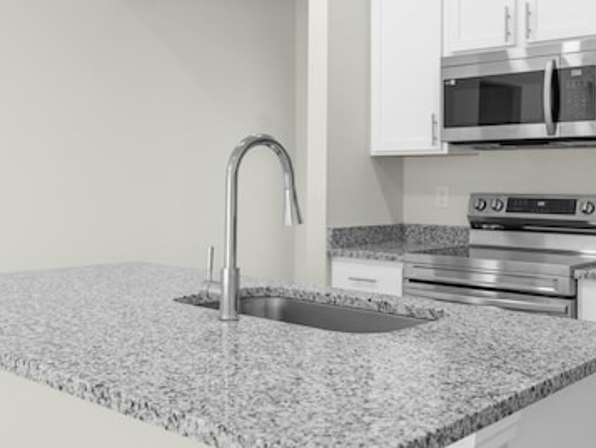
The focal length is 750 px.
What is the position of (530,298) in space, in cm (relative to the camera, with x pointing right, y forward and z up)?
(88, 283, -28)

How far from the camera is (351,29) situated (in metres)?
3.69

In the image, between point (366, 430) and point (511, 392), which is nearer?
point (366, 430)

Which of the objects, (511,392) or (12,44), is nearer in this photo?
(511,392)

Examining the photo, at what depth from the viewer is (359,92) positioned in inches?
148

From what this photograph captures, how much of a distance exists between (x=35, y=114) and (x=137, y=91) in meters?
0.69

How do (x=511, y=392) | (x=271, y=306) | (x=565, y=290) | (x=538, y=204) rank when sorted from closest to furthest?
(x=511, y=392)
(x=271, y=306)
(x=565, y=290)
(x=538, y=204)

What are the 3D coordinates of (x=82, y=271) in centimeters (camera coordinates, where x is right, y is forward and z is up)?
(-68, 241, -15)

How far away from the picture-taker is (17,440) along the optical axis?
1.85 meters

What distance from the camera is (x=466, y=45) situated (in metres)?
3.29

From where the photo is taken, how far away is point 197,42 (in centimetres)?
503

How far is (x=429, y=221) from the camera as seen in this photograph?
393 centimetres

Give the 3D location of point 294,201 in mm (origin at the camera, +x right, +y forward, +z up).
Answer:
(-7, 1603, 48)

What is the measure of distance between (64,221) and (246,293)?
268cm

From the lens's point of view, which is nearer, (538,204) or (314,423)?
(314,423)

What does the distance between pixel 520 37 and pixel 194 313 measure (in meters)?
2.10

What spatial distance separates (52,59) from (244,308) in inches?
113

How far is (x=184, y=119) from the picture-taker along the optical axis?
196 inches

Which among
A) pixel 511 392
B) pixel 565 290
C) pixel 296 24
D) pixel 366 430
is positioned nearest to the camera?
pixel 366 430

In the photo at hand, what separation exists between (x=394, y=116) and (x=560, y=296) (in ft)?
4.10

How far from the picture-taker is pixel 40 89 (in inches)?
169

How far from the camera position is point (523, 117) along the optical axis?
121 inches

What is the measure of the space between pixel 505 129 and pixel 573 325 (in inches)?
68.6
